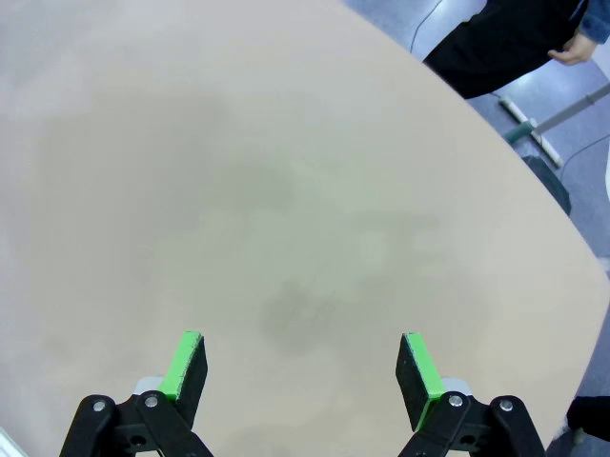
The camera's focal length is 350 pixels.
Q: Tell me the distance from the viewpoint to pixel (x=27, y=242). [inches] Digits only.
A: 9.4
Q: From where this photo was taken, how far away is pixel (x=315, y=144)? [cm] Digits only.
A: 30.2
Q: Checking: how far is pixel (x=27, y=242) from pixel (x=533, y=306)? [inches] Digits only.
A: 20.4
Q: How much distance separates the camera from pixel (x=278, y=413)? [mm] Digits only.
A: 260
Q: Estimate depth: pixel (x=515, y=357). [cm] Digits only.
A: 30.8
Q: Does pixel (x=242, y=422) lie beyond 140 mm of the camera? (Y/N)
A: Y
